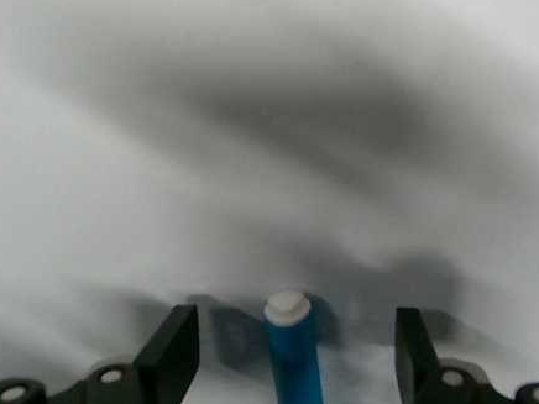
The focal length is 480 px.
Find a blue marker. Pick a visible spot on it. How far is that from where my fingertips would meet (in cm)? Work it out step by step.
Where the fingertips would meet: at (300, 330), depth ~ 16.4 cm
Blue marker: at (298, 378), depth ~ 15.4 cm
Forward = object depth - fingertip depth = 15.4 - 16.4 = -1.0 cm
Right of the fingertips ~ 0.0 cm
Down from the fingertips ~ 1.2 cm
Straight-line distance = sqrt(forward**2 + right**2 + down**2) = sqrt((-1.0)**2 + 0.0**2 + 1.2**2) = 1.6 cm
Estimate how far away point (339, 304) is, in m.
0.16
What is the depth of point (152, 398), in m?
0.12
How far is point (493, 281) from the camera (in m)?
0.16
